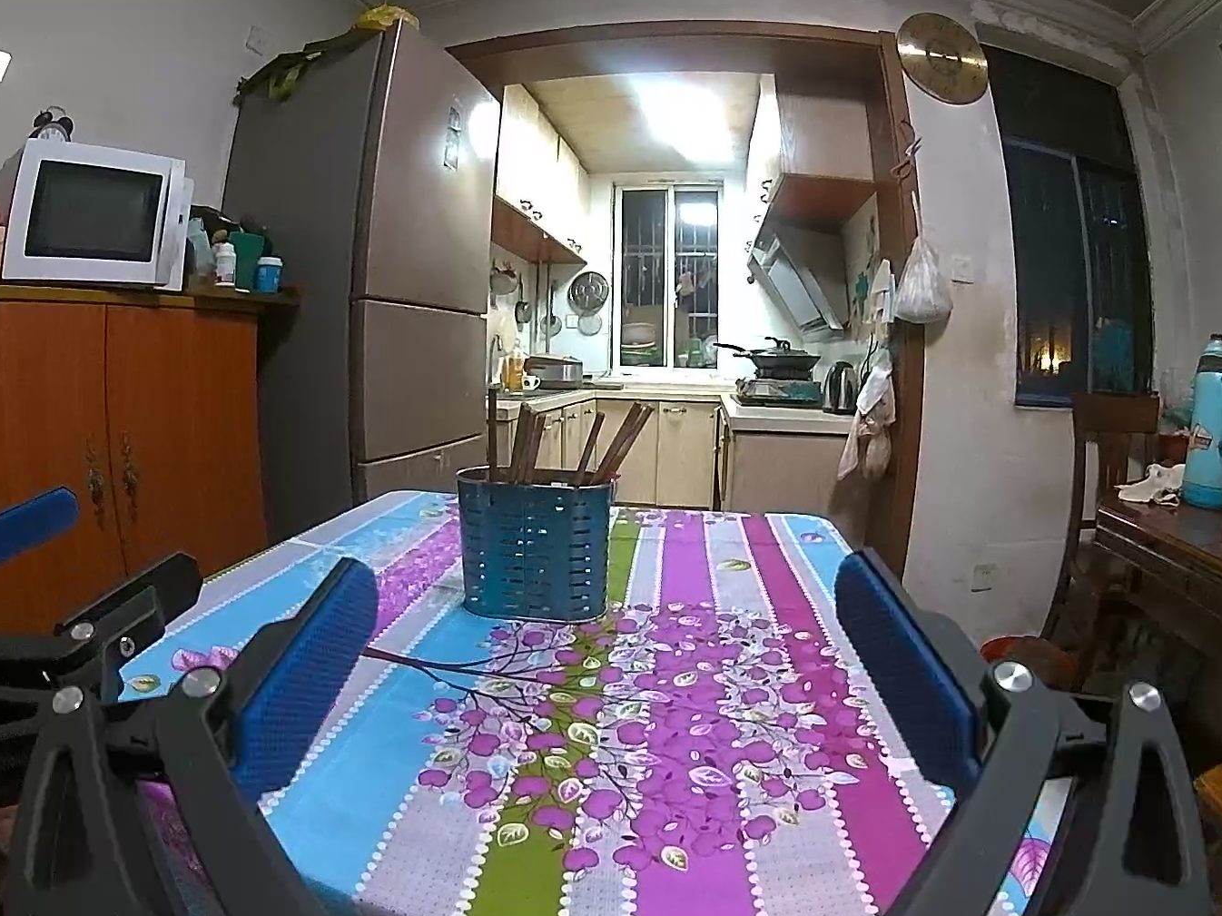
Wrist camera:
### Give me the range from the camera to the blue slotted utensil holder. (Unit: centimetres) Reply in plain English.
Maybe 51.1 centimetres.

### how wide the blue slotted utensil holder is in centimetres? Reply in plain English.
That'd be about 14.2 centimetres.

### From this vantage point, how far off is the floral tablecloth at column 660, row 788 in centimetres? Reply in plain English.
Close to 28.7 centimetres.

